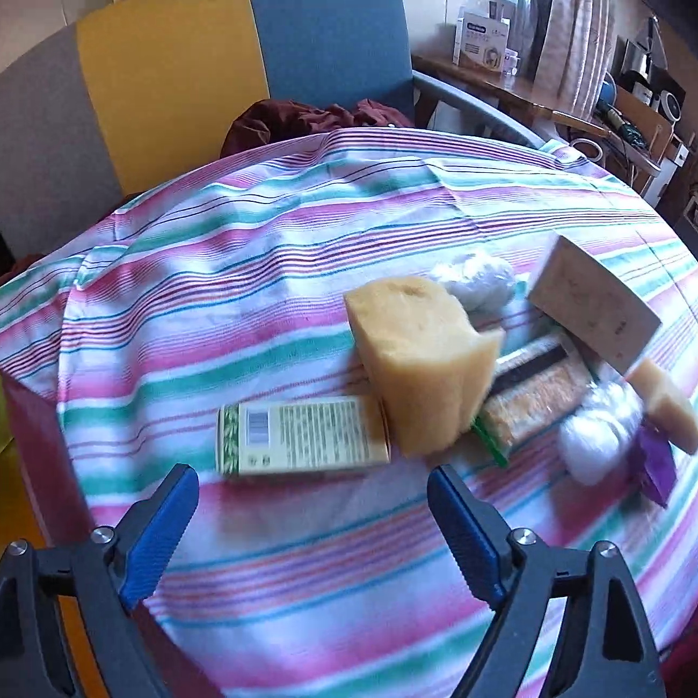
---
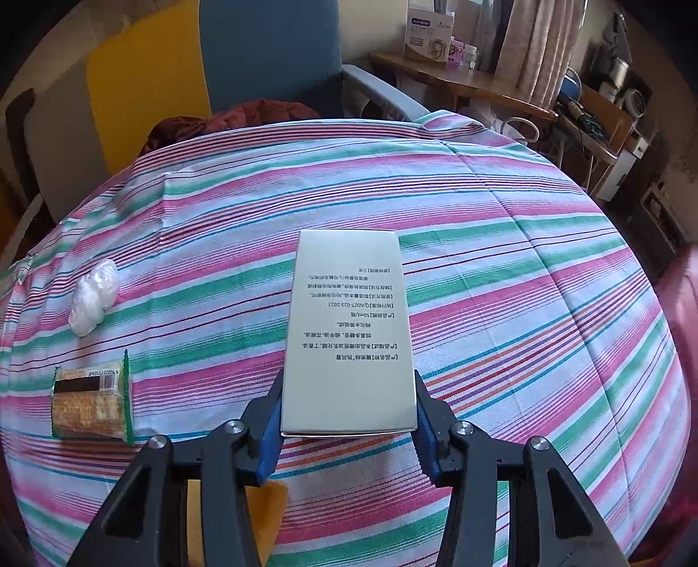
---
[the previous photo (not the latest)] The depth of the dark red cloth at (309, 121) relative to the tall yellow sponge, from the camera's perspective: farther.
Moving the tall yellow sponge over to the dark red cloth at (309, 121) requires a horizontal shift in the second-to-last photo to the left.
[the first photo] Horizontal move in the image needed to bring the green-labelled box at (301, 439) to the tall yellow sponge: right.
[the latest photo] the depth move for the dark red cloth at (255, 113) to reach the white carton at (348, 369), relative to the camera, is closer
